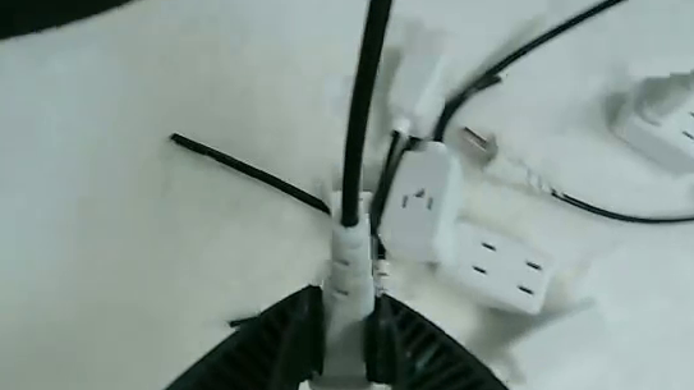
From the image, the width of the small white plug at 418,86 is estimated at 28 mm.
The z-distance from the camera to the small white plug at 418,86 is 299 mm.
